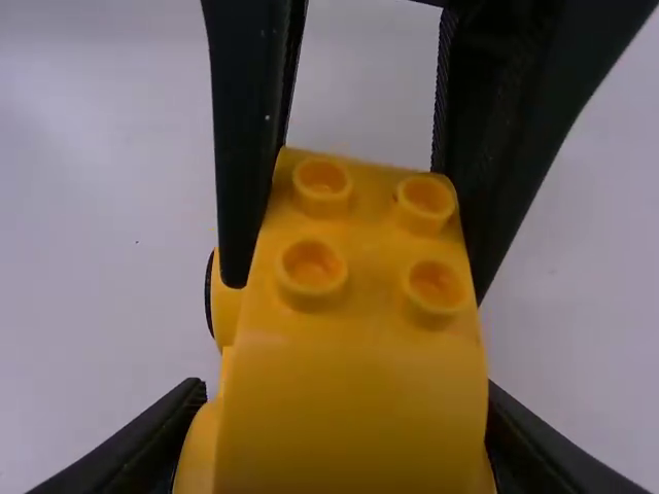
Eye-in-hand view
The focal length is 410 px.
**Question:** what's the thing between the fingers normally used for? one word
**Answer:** Play

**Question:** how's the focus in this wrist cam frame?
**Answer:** a bit soft

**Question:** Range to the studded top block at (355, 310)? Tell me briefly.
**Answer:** That's 53 mm.

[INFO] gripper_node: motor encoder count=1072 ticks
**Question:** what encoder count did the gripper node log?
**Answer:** The gripper node logged an encoder count of 1072 ticks.

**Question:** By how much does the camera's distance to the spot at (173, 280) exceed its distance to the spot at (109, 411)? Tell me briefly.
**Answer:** Just about 24 mm.

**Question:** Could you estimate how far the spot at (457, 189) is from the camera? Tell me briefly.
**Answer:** About 74 mm from the camera.

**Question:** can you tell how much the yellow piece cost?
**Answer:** No, the price can't be told from the photo.

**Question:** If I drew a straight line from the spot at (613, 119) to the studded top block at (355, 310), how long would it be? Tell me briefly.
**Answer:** Roughly 191 mm.

